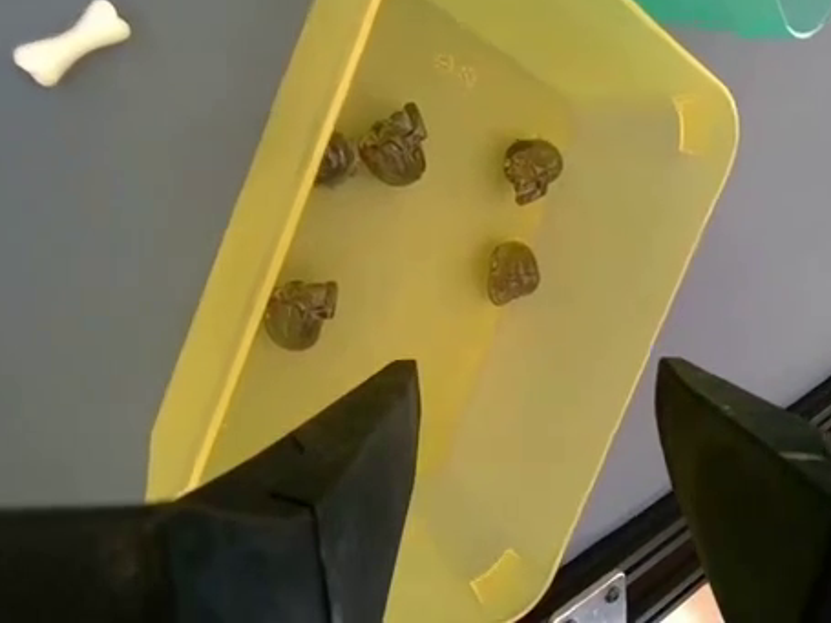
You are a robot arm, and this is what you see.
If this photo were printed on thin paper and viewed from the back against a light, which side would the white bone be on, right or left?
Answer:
right
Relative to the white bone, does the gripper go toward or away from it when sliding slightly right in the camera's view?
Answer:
away from
